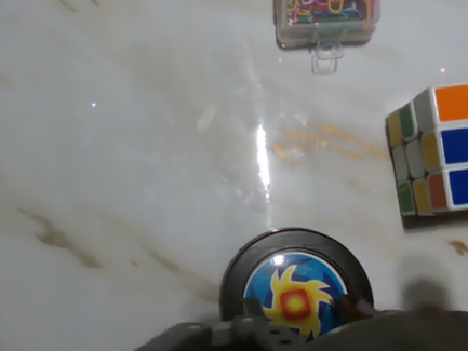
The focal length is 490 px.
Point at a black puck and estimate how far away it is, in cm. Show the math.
Pixel: (295, 270)
Edges: (229, 266), (372, 300)
Size in the image = √((372 − 229)² + (300 − 266)²) = 147 px
True size ≈ 7.0 cm
Distance = focal length × true size ÷ size in the image = 490 × 7.0 ÷ 147 = 23.3 cm
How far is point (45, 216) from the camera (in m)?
0.271
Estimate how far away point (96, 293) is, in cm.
26.6
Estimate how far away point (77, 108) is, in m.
0.275
